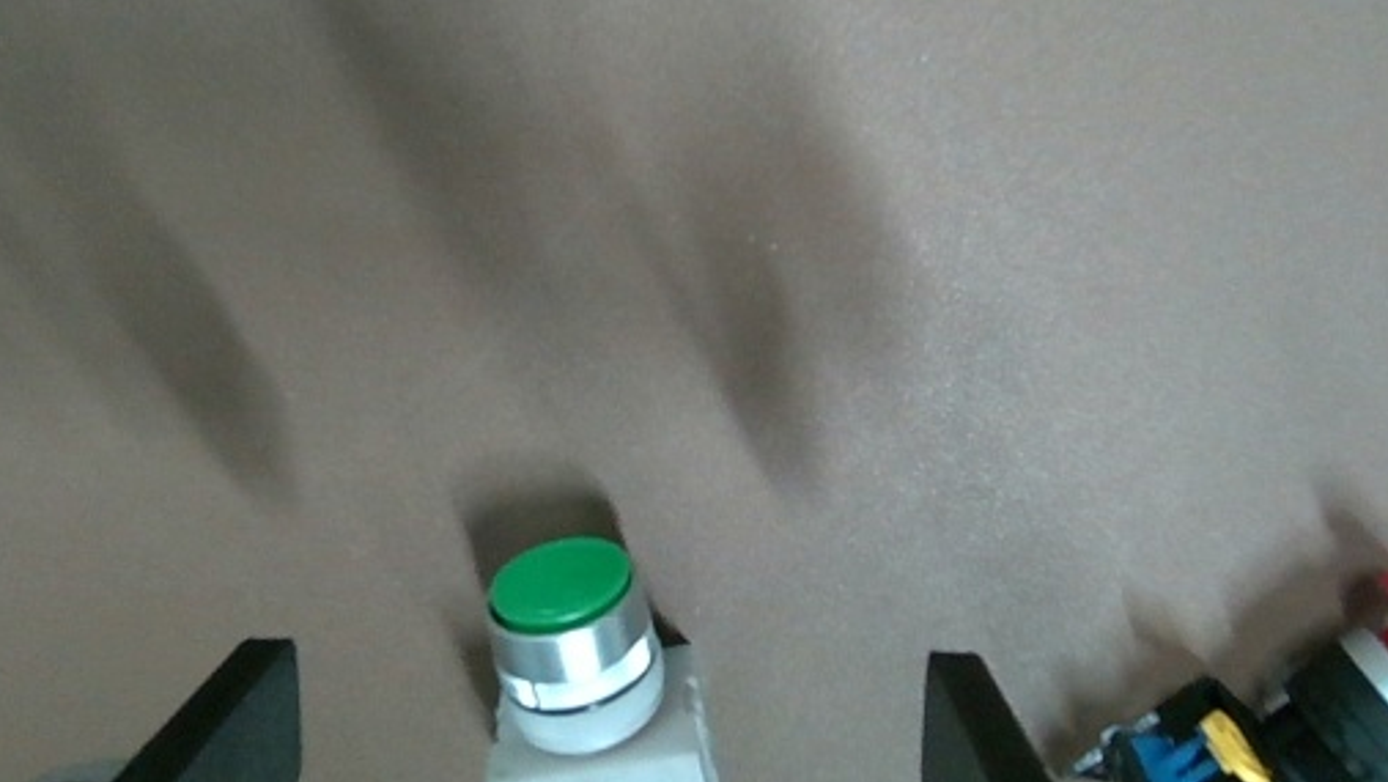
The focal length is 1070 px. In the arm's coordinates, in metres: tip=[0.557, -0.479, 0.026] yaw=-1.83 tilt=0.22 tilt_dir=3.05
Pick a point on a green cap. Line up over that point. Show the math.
Green cap: pixel (560, 585)
Going straight down, the gripper lands at: (614, 684)
Gap right in the image ≈ -0.009 m
Gap up in the image ≈ 0.013 m
Image right, in the arm's axes = (cos(yaw), sin(yaw)) = (cos(-1.83), sin(-1.83)) = (-0.256, -0.967)
Image up, in the arm's axes = (-sin(yaw), cos(yaw)) = (0.967, -0.256)
Move = gap right × image right + gap up × image up = -0.009 × (-0.256, -0.967) + 0.013 × (0.967, -0.256) = (0.015, 0.005) m
Target = tip + move = (0.557, -0.479) + (0.015, 0.005) = (0.572, -0.474) m
Distance to move = √(0.015² + 0.005²) = 0.016 m
Already lined up (within 0.02 m)? 0.016 < 0.02, so yes
